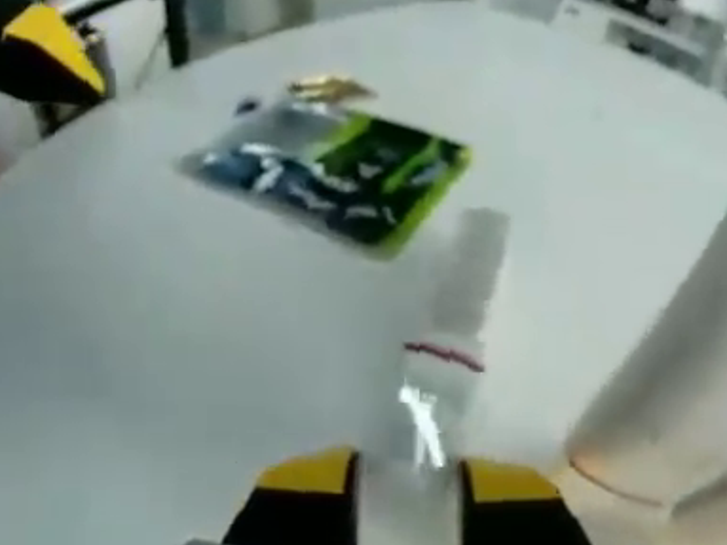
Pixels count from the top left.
(1) Compute the depth of the point at (198, 228) in camera coordinates. Answer in cm.
Solution: 20.4
(2) Please tell me the depth of the point at (331, 211) as seen from the camera. Answer in cm.
Solution: 21.1
(3) Need depth of the point at (276, 435) from the camera. Answer in cm.
Solution: 13.0
(4) need distance the point at (380, 534) to the point at (559, 0)
Answer in cm.
Solution: 192.2
(5) how far the point at (186, 160) from the point at (331, 211)
Answer in cm.
Solution: 12.3
(6) Find the depth of the point at (186, 160). Answer in cm.
Solution: 25.3
